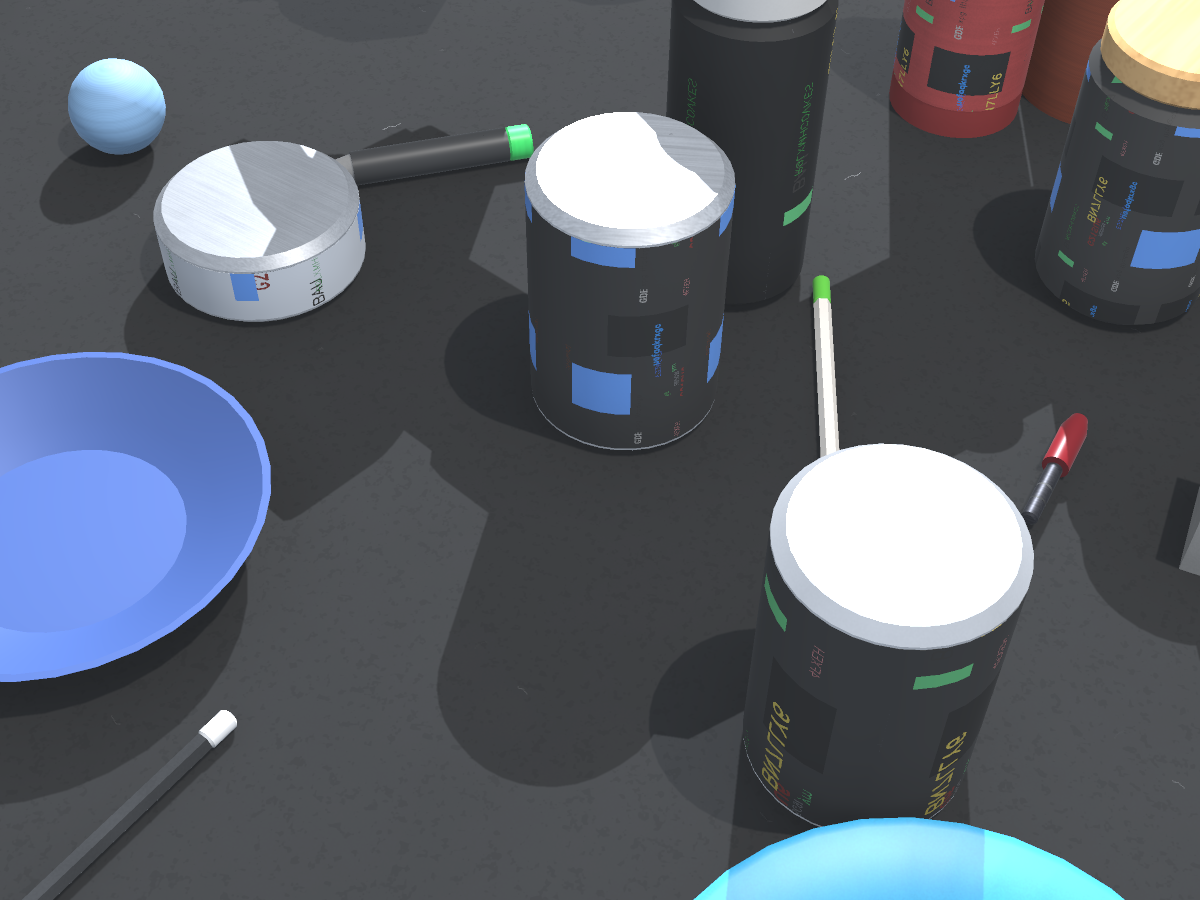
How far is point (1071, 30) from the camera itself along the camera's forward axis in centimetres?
72.8

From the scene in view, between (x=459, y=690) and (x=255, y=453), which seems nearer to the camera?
(x=459, y=690)

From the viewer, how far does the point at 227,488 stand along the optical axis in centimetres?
58.1

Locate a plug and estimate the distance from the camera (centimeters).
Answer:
(1056, 464), 60.0 centimeters

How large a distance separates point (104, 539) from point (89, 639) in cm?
4.9

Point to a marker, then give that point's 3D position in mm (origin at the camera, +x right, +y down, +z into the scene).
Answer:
[439,154], at (-73, -134, 717)

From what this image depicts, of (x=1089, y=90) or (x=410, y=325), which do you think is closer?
(x=1089, y=90)

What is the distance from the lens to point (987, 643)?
1.420ft

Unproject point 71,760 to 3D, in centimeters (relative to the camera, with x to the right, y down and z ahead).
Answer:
(-17.3, 10.2, 51.9)

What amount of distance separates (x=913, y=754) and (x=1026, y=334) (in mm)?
253

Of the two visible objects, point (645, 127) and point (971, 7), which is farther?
point (971, 7)

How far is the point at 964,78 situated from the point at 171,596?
0.423 metres

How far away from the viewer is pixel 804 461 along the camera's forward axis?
0.611 metres

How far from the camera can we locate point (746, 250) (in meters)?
0.641

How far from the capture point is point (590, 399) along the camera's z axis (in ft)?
1.940

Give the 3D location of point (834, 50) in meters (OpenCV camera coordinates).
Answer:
(0.118, -0.201, 0.798)

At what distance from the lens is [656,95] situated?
77.1 cm

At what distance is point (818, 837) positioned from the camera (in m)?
0.481

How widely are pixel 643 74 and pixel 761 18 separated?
0.224 m
